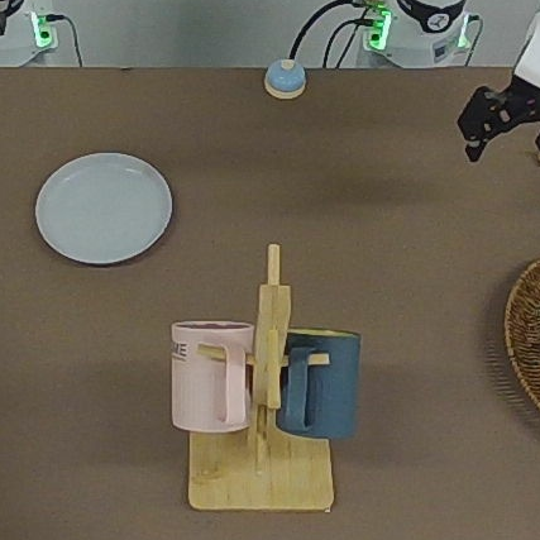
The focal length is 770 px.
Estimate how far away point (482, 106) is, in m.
0.826
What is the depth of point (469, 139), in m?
0.855
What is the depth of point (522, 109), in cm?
83.4
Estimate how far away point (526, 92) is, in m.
0.806
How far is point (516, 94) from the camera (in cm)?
81.7
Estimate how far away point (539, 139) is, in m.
0.920
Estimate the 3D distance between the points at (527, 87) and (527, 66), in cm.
8.1
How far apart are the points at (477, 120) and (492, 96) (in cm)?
3.0
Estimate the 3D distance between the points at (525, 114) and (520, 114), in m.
0.006
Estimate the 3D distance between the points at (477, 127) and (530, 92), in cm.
6.6
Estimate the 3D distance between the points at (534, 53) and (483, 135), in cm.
14.7
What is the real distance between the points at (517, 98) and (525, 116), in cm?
2.6
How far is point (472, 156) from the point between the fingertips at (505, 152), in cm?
5.2
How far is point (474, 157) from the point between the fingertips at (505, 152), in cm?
5.2
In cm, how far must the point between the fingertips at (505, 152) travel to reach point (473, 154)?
5.2
